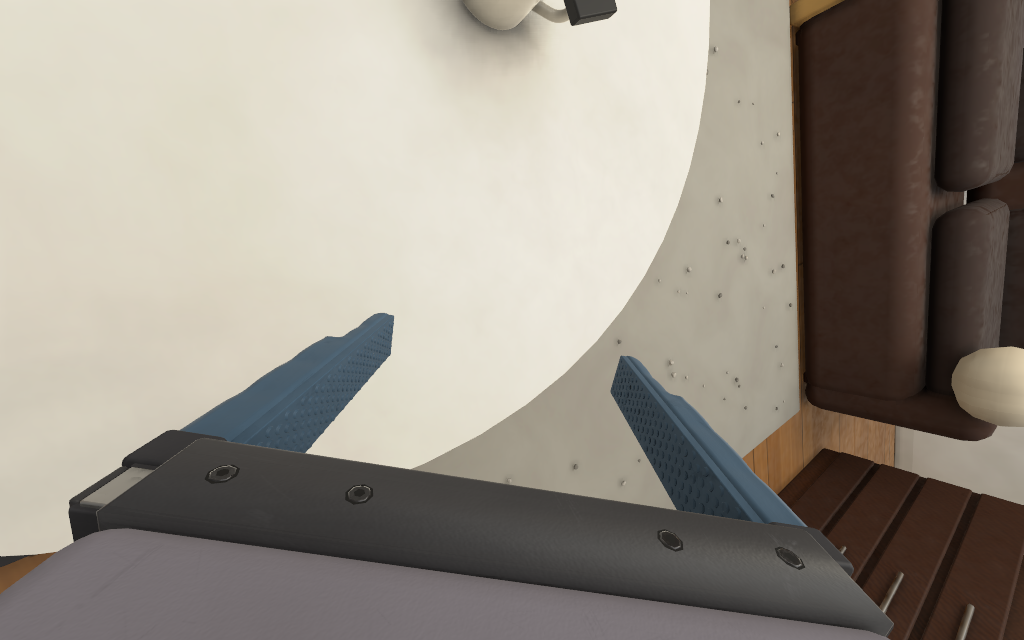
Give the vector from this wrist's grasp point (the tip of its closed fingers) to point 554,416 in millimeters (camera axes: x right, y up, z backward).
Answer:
(125, -255, -825)

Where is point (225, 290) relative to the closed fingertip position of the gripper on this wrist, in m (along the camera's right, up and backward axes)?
(-0.214, 0.042, -0.068)

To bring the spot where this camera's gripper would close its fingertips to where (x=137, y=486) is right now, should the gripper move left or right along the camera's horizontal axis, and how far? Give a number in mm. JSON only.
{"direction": "left", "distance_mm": 57}

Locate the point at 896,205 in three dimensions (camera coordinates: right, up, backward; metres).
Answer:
(1.573, 0.468, -1.480)

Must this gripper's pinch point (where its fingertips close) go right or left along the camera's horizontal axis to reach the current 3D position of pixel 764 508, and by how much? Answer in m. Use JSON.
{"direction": "right", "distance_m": 0.072}

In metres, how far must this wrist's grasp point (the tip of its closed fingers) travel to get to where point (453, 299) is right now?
0.179

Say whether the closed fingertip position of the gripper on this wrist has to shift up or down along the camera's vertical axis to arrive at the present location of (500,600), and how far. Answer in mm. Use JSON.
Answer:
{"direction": "down", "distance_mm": 20}

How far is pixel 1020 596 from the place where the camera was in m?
1.254

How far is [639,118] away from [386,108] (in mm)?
344

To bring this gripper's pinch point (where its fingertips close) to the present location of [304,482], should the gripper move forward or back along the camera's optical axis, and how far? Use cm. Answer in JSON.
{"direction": "back", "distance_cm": 14.2}

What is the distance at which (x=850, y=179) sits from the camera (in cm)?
157.2

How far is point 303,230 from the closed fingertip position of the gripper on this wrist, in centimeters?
21.4

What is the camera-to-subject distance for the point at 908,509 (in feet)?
5.385

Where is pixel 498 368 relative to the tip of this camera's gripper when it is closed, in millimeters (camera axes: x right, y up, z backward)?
(-12, -35, -199)

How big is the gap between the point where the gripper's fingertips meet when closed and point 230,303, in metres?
0.226

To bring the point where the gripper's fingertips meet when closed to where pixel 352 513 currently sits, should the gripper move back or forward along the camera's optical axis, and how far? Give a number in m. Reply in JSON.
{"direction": "back", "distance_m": 0.146}

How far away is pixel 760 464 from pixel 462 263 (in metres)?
2.029

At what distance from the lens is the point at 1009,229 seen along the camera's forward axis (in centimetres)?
164.1

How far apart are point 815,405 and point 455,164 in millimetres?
2362

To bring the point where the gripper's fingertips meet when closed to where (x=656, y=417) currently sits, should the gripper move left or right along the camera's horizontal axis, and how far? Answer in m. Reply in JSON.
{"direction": "right", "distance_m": 0.064}
